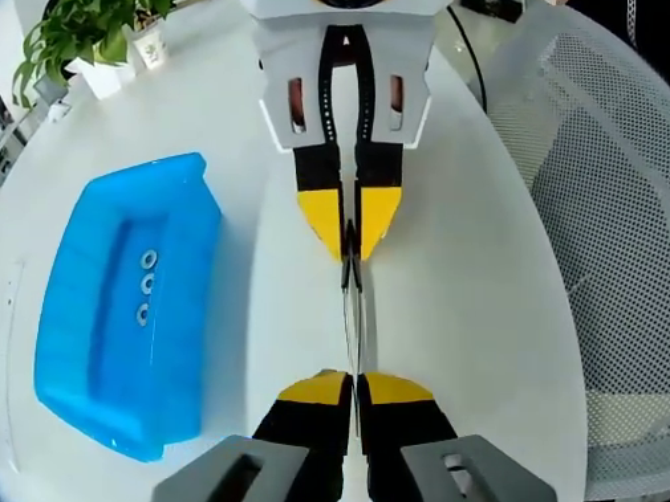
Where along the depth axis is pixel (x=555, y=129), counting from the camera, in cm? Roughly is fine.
19 cm

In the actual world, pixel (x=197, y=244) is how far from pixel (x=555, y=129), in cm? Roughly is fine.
31 cm

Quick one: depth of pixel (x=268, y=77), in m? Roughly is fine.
0.11 m

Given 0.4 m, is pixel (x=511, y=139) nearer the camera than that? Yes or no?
Yes

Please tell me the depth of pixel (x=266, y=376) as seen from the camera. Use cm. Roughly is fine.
14 cm

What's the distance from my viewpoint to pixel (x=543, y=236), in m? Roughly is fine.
0.16 m

